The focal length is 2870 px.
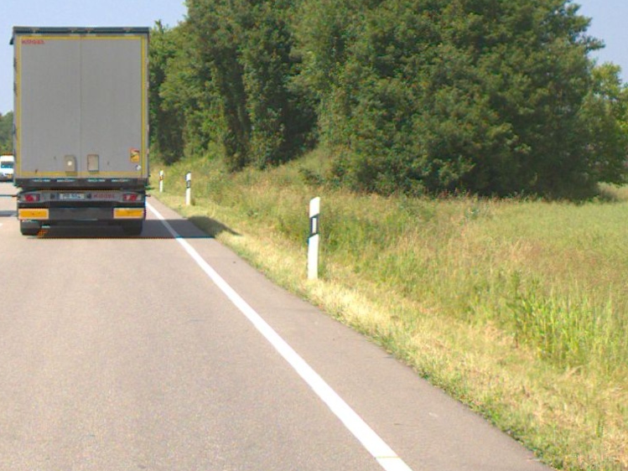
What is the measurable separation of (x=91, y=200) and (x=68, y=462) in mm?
39956

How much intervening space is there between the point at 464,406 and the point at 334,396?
3.16 feet

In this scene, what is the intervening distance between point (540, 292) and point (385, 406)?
32.0ft

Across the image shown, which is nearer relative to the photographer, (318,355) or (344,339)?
(318,355)

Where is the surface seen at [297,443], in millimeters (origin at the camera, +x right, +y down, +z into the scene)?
(-91, 1115, 15494)

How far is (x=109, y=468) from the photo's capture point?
14.2m

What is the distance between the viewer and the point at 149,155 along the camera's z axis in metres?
53.1

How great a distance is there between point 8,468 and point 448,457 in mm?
2333

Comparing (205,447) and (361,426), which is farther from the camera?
(361,426)

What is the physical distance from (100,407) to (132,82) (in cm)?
3578

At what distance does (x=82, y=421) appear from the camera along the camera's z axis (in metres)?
16.6

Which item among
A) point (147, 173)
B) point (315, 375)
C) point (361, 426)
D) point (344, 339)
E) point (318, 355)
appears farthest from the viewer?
point (147, 173)

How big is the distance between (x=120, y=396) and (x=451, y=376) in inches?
107

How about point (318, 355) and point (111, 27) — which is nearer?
point (318, 355)

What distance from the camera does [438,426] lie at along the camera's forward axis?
16648 mm

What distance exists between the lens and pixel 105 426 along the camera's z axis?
16313 mm

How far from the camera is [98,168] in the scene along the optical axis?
53.1 meters

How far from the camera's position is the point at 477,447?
15449mm

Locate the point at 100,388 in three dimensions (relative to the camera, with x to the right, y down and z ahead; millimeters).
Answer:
(-1413, 1008, 19009)

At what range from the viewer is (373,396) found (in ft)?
60.7

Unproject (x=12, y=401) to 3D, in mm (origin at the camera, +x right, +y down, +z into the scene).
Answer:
(-1886, 1036, 17923)

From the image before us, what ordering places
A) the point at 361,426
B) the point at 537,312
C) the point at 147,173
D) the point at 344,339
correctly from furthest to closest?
the point at 147,173 → the point at 537,312 → the point at 344,339 → the point at 361,426

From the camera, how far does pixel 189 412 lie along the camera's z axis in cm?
1759
